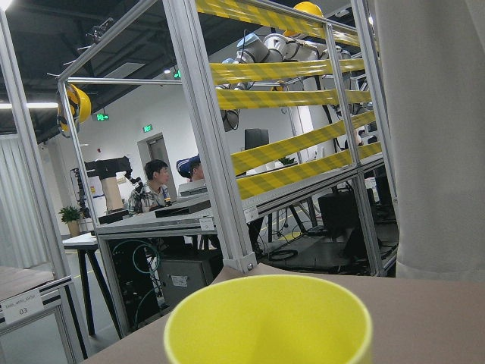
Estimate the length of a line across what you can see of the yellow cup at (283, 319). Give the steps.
True span: about 7.3 cm
Edge pixels: (169, 319), (370, 319)
Span in pixels = 370 - 169 = 201 px
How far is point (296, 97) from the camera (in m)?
1.853
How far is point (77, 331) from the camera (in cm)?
87.8
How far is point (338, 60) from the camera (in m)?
2.145
